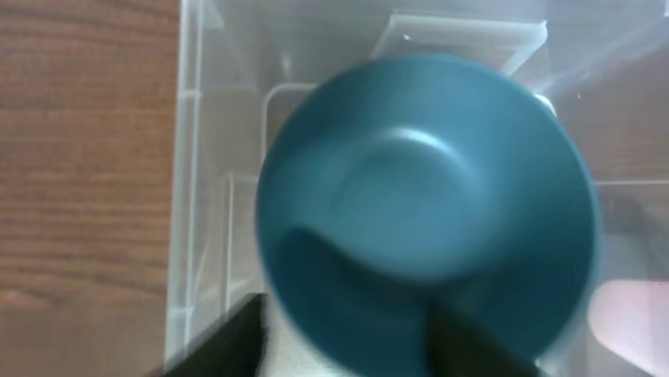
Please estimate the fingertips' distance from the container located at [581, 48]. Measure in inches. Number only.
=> 13.2
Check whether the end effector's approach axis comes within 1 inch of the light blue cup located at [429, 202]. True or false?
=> False
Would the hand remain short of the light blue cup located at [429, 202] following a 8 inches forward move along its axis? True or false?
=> False
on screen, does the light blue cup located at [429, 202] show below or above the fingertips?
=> Above
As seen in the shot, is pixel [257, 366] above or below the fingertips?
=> Below
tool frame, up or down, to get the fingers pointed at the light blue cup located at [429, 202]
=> down
